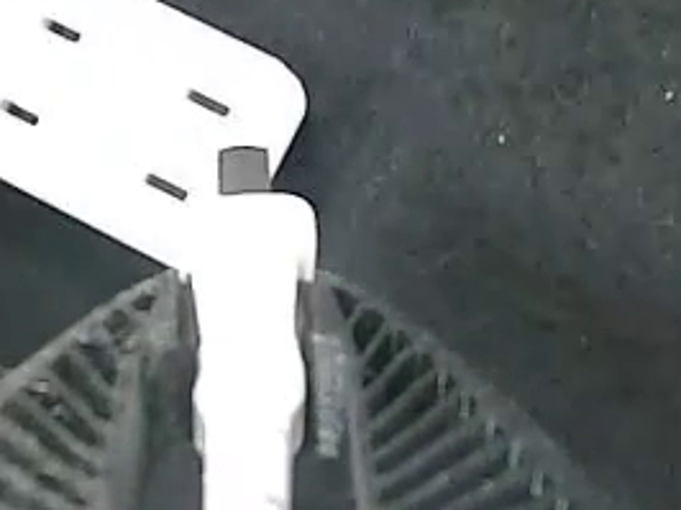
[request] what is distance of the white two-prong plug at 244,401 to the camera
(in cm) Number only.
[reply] 11.9
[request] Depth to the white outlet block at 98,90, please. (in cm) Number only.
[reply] 14.7
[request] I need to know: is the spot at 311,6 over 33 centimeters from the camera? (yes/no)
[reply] no
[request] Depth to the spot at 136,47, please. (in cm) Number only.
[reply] 14.7
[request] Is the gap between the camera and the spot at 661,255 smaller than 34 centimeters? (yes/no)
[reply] yes
